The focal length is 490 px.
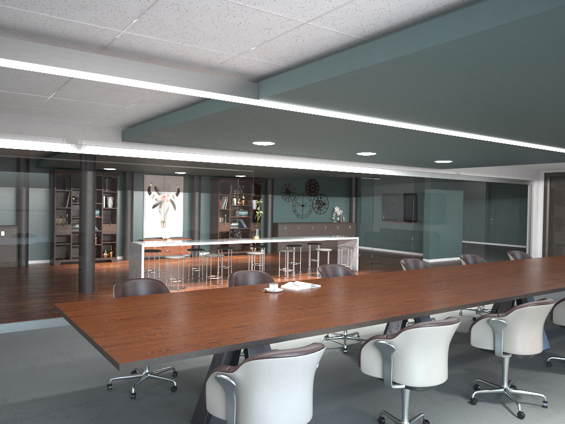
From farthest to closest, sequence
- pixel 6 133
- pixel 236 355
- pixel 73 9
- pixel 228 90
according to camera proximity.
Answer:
pixel 6 133 → pixel 236 355 → pixel 228 90 → pixel 73 9

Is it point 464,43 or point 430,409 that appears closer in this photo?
point 464,43

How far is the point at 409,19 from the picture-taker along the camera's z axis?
2.17 metres

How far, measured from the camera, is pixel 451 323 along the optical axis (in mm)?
2581

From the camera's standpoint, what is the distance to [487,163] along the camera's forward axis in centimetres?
740

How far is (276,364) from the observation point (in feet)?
6.52

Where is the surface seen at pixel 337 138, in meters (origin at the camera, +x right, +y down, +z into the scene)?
(0.55, -0.74, 4.92)

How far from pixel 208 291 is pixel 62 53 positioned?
1.88m

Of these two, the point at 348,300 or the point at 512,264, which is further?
the point at 512,264

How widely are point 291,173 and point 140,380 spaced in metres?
7.72

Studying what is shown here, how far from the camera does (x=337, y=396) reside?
11.5 feet

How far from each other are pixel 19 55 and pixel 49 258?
3344 millimetres

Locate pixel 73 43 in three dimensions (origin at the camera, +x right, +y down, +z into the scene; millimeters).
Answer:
(-1107, -890, 2593)

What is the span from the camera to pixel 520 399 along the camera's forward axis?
11.5ft

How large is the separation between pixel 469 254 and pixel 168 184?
3.90m

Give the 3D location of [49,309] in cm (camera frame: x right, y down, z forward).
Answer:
(-249, 105, 524)

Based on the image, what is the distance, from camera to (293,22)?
7.32 feet

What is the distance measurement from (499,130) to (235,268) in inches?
146

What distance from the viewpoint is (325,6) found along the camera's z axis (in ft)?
6.73

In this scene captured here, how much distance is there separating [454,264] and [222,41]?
7.88 metres

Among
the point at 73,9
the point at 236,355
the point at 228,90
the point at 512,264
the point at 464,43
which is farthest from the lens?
the point at 512,264

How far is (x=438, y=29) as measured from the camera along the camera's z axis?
202 centimetres

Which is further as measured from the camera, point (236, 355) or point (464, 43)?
point (236, 355)
